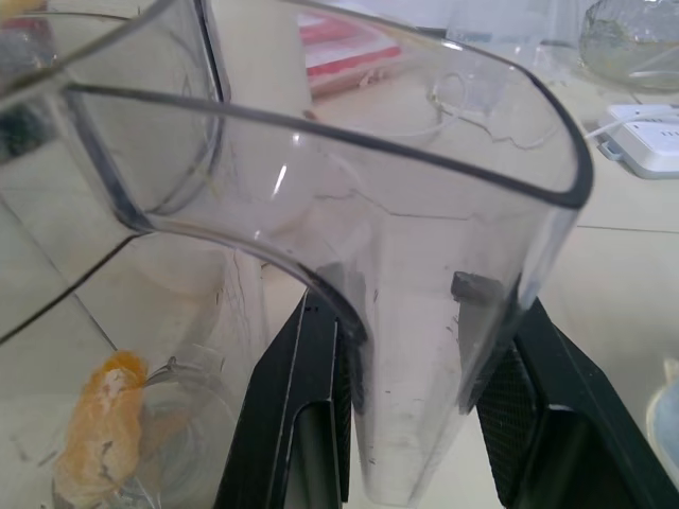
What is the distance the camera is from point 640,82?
46.7 centimetres

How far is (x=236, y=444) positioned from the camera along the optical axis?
0.186ft

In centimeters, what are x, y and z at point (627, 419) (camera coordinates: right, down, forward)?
(4.2, 2.4, 6.0)

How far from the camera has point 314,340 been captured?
69 millimetres

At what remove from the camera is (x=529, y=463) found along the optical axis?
0.062 metres

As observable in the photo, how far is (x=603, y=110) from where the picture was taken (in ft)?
1.281

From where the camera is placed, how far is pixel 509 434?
0.066 meters

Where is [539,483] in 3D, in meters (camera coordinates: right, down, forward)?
(0.030, 0.034, 0.062)

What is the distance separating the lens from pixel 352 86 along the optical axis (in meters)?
0.382

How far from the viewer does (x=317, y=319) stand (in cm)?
7.2

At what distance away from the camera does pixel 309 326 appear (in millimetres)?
70

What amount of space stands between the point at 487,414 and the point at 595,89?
52.5 centimetres

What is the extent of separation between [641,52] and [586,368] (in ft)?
1.886

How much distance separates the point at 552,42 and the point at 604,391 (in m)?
0.556

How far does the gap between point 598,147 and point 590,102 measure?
0.365ft

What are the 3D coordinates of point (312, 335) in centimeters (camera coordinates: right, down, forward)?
(-0.4, 1.4, 7.0)
